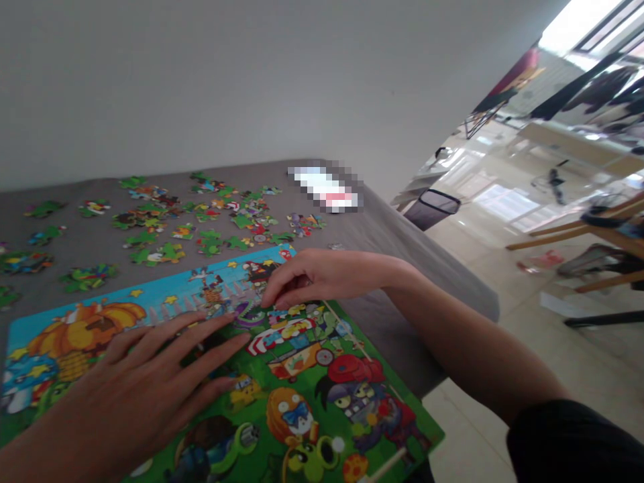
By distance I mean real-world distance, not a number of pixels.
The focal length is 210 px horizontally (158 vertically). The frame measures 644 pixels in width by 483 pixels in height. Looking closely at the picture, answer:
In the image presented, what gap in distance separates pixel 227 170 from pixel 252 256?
0.241m

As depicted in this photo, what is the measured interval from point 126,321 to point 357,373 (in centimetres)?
24.0

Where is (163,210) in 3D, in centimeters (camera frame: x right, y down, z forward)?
(-23.4, -6.1, 29.0)

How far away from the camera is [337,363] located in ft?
0.727

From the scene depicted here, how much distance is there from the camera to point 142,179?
12.25 inches

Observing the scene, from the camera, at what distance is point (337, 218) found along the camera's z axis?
379 mm

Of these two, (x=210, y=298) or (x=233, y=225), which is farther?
(x=233, y=225)

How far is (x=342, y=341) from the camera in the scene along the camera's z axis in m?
0.239

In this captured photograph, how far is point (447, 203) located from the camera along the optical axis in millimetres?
1362

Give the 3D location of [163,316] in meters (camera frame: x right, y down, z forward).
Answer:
(-0.165, 0.103, 0.203)

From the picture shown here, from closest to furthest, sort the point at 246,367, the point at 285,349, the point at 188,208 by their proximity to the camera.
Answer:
the point at 246,367 → the point at 285,349 → the point at 188,208

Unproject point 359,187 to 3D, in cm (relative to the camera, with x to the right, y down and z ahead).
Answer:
(7.0, -14.1, 43.2)

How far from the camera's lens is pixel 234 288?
0.803 feet

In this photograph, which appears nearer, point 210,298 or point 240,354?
point 240,354

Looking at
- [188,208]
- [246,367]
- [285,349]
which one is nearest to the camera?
[246,367]

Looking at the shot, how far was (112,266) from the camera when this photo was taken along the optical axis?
0.221 metres

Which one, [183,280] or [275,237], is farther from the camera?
[275,237]

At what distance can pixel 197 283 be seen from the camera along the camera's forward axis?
0.236 metres

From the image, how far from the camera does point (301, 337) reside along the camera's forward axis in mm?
230

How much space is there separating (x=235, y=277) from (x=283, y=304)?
82mm

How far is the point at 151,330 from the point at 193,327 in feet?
0.102

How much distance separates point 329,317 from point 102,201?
37.4 centimetres

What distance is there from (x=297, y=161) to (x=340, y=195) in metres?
0.157
